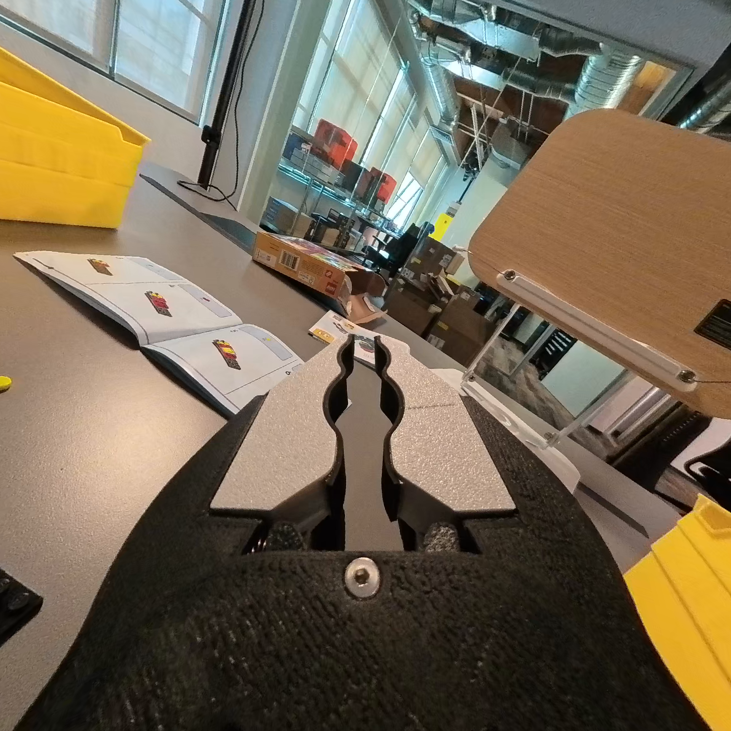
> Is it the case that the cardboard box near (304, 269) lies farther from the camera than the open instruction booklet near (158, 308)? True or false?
true
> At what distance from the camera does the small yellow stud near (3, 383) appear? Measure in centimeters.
Approximately 14.9cm.
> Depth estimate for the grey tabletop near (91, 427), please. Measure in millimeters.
It's 156mm away.
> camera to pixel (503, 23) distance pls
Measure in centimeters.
264.5cm or so.
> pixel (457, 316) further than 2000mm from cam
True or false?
true
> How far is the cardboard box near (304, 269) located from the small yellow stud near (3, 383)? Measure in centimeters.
Roughly 35.7cm.
